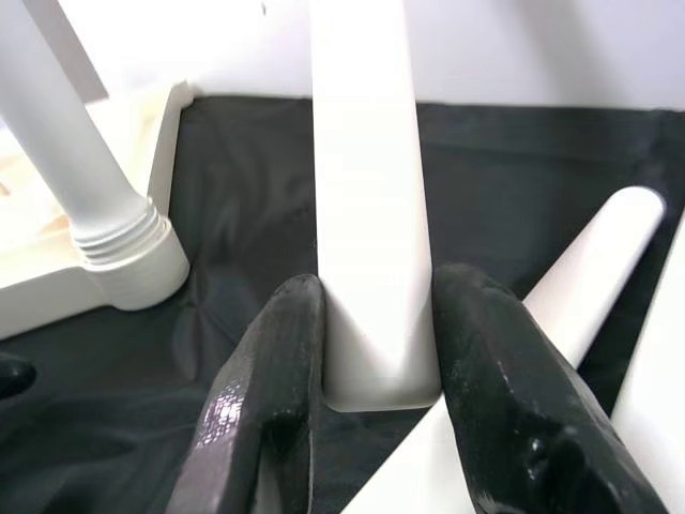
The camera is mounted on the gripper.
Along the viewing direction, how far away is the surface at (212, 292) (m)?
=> 0.261 m
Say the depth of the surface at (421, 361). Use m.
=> 0.084 m
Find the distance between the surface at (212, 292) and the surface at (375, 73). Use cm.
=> 18.6 cm
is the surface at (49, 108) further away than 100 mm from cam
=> yes
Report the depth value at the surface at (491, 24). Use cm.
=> 29.7 cm
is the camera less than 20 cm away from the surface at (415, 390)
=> yes
